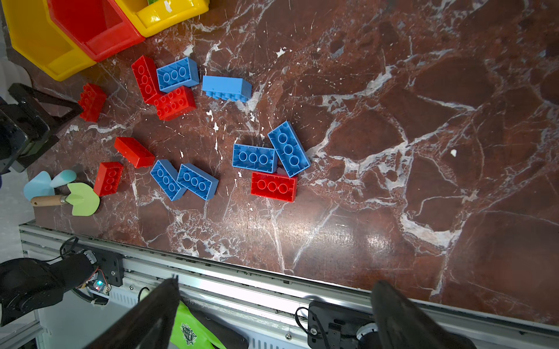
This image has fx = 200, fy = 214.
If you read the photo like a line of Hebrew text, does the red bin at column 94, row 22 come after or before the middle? after
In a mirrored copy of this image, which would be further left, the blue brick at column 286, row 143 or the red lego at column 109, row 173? the blue brick
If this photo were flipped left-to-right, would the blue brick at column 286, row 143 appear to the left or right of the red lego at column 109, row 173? left
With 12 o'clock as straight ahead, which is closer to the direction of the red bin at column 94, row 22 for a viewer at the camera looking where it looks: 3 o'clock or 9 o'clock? 9 o'clock
